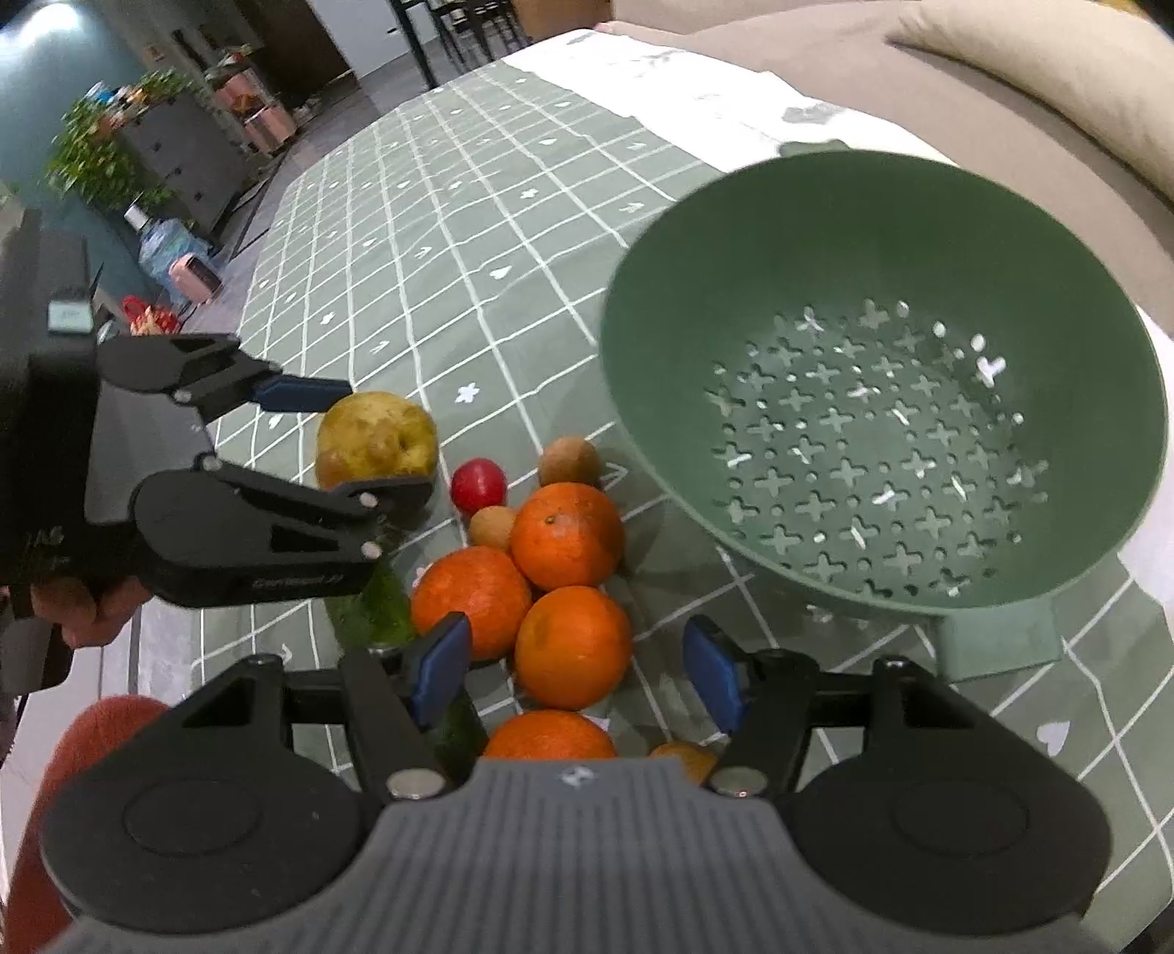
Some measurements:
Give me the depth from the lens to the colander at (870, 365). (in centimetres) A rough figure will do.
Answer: 22 cm, roughly.
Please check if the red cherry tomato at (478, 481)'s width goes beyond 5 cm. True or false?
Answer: False.
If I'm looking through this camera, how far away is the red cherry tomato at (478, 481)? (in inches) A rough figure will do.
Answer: Roughly 9 in from the viewpoint.
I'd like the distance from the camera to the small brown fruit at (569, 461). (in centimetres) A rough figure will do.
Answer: About 22 cm.
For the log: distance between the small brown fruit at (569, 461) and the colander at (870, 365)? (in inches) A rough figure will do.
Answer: My estimate is 6 in.
